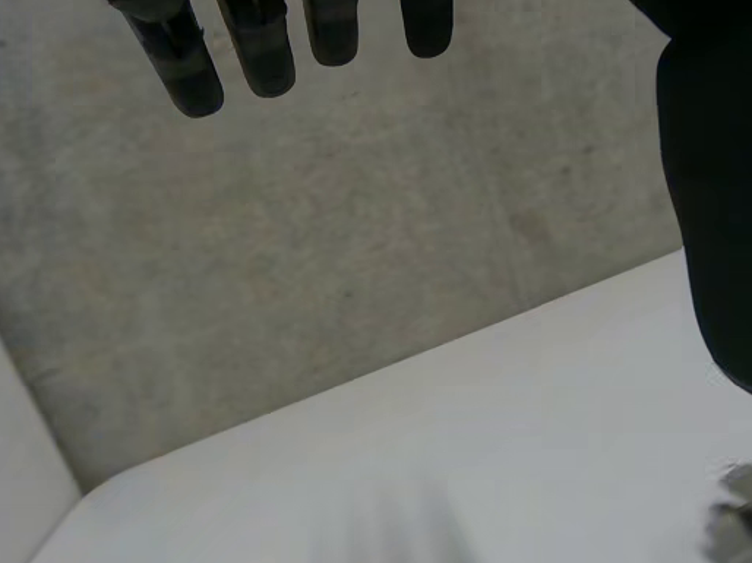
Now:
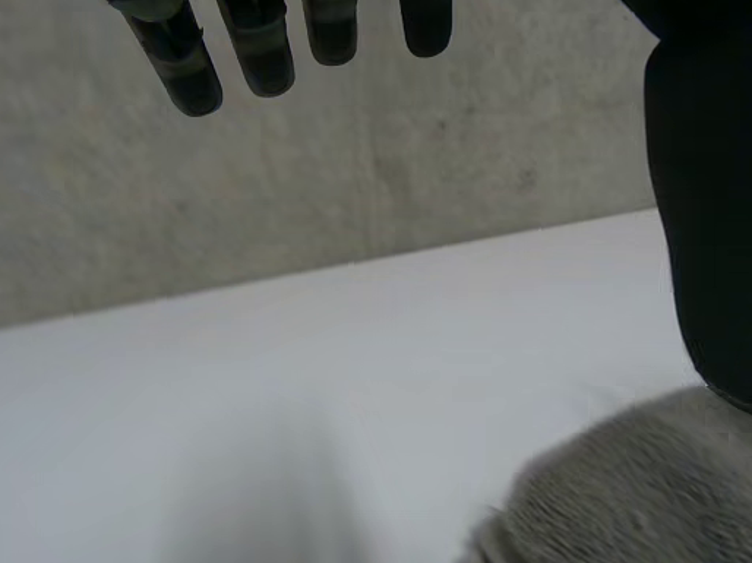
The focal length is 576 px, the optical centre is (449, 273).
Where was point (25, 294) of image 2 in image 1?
[208, 270]
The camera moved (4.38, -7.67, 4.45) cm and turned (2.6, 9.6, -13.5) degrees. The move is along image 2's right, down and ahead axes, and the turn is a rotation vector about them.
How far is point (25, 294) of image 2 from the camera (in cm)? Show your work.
Same point in image 1: (208, 270)
Lens distortion: small
Corrected for the turn = (208, 270) rotated by (-2.6, -9.6, 13.5) degrees = (91, 224)
Disparity in y = 224 - 294 = -70 px
Pixels from centre = 224 - 273 = -49 px
Depth = (focal length × move down - pixels from centre × move ahead) / disparity = (576 × (-7.67) - (-49) × 4.45) / (-70) = (-4417.92 - (-218.05)) / (-70) = -4199.87 / (-70) = 60.0 cm
